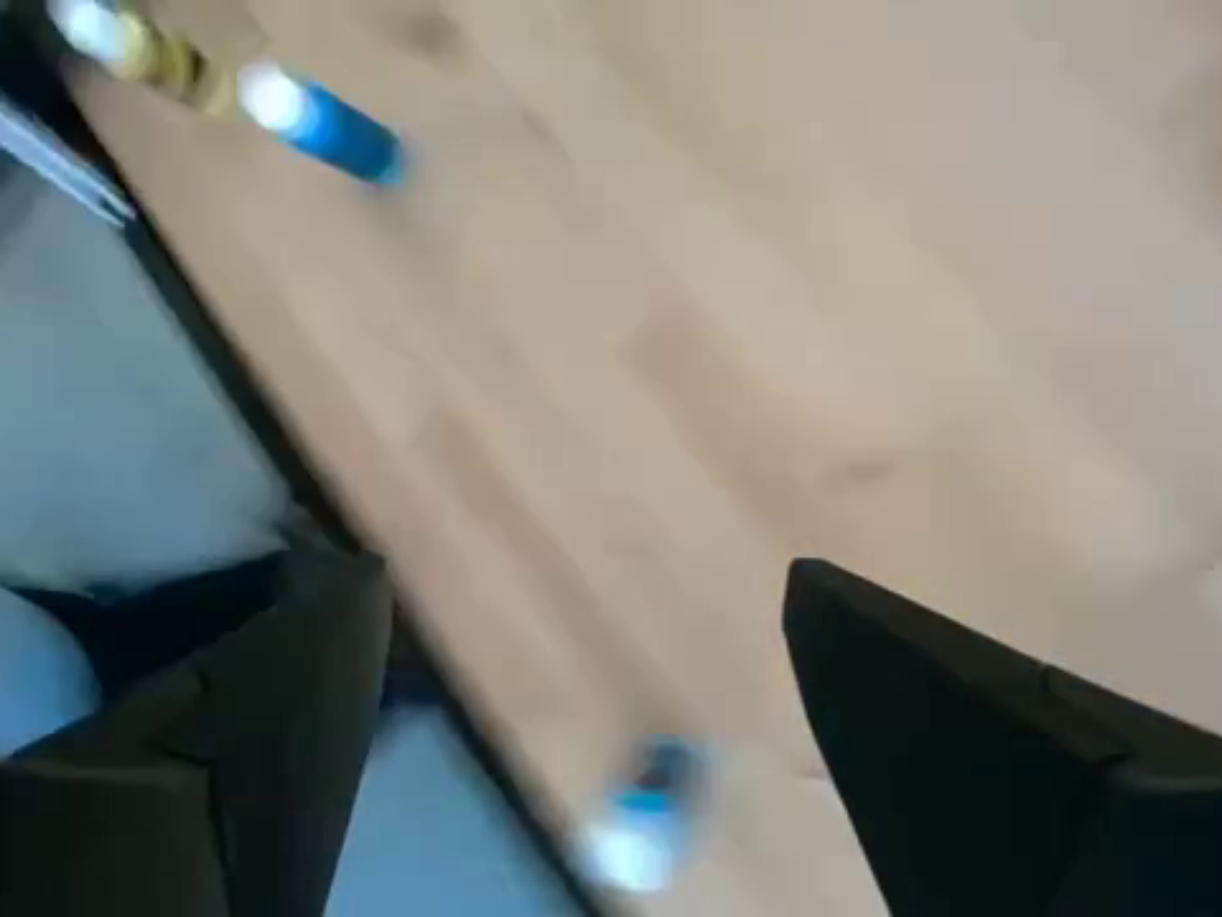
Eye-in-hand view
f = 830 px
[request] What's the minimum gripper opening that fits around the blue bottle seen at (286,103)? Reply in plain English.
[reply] Side to side, the width of the blue bottle seen at (286,103) is about 3.2 centimeters.
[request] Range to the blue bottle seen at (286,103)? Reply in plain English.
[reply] The estimated depth of the blue bottle seen at (286,103) from the camera is 39.5 centimeters.
